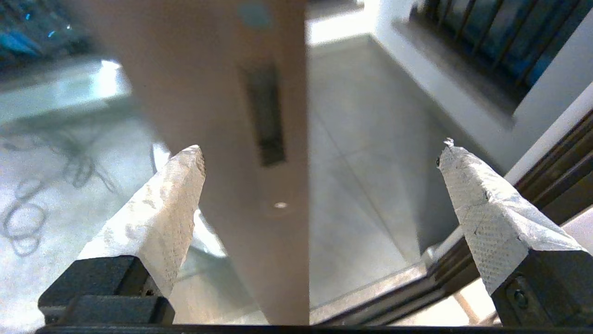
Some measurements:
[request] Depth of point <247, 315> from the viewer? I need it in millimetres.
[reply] Approximately 1095 mm.
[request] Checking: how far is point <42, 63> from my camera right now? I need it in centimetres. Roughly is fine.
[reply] Approximately 150 cm.
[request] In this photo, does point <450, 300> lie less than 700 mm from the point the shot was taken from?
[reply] No.
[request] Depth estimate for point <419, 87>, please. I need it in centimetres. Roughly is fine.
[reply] Approximately 171 cm.
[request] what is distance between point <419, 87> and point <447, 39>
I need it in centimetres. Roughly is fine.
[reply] Approximately 29 cm.
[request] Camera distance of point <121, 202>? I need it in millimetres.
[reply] Approximately 1366 mm.
